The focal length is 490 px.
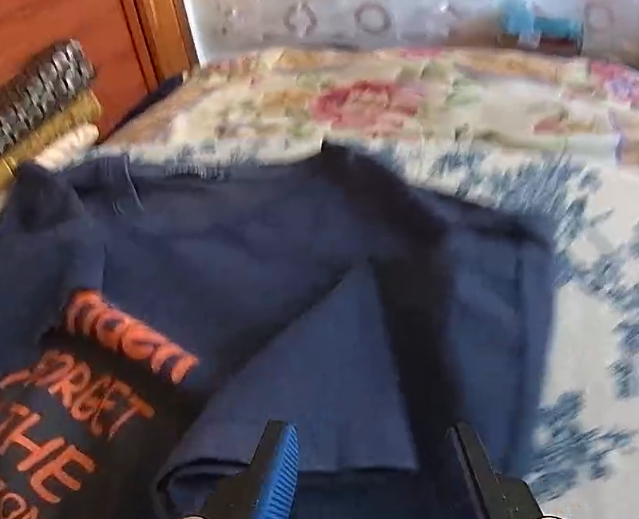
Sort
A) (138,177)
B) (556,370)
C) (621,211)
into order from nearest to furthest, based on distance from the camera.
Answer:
(556,370) → (621,211) → (138,177)

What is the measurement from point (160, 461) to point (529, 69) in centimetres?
120.0

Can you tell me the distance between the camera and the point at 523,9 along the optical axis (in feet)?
5.141

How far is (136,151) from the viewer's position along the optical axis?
0.413m

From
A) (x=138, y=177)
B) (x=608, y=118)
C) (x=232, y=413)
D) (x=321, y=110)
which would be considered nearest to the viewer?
(x=232, y=413)

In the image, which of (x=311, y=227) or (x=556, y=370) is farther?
(x=311, y=227)

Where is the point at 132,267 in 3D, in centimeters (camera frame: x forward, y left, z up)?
(26.3, 10.5, -0.2)

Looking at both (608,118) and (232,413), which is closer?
(232,413)

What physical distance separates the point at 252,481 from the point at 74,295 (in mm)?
183

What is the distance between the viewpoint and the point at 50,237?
0.868 feet

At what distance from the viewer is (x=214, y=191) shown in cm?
31.7

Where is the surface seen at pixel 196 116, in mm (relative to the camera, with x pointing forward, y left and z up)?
(1119, 294, 339)

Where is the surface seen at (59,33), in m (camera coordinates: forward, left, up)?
(0.969, 0.626, 0.546)

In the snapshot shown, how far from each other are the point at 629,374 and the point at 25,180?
1.437 ft

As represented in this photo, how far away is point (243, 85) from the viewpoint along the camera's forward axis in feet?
4.087

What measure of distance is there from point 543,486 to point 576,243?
132 millimetres

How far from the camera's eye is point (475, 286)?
0.624 ft

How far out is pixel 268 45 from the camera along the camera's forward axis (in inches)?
81.90

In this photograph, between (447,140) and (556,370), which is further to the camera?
(447,140)

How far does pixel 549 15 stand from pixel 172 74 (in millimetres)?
1356

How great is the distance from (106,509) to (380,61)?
1270 mm

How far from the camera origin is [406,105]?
3.311 feet

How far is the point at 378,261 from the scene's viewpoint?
0.732 feet
